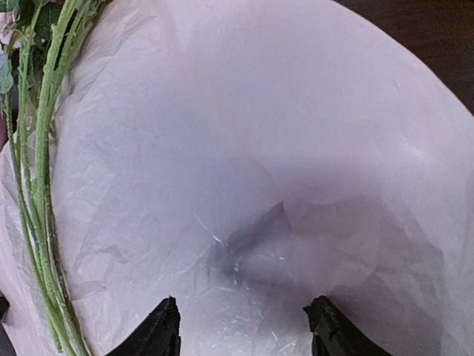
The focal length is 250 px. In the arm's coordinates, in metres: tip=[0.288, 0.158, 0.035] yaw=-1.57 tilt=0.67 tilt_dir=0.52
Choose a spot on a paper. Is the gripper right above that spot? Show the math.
Paper: at (262, 157)
Spot straight below the gripper: (260, 296)
Gap right in the picture ≈ 0.002 m
Gap up in the picture ≈ 0.067 m
Picture right, in the arm's axes = (cos(yaw), sin(yaw)) = (cos(-1.57), sin(-1.57)) = (0.001, -1.000)
Picture up, in the arm's axes = (-sin(yaw), cos(yaw)) = (1.000, 0.001)
Move = gap right * picture right + gap up * picture up = 0.002 * (0.001, -1.000) + 0.067 * (1.000, 0.001) = (0.067, -0.002) m
New position = tip + move = (0.288, 0.158) + (0.067, -0.002) = (0.355, 0.156) m
Distance to move = sqrt(0.067^2 + (-0.002)^2) = 0.067 m
Lined up (within 0.02 m)? 0.067 >= 0.02, so no
